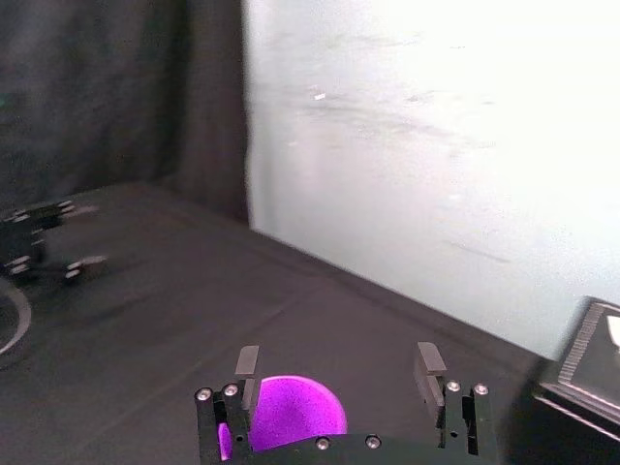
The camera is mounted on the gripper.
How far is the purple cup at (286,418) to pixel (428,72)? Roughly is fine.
about 580mm
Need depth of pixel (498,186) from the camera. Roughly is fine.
about 603mm
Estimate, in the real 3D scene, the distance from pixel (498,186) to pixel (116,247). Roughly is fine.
about 602mm
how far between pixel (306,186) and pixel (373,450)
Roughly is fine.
about 812mm
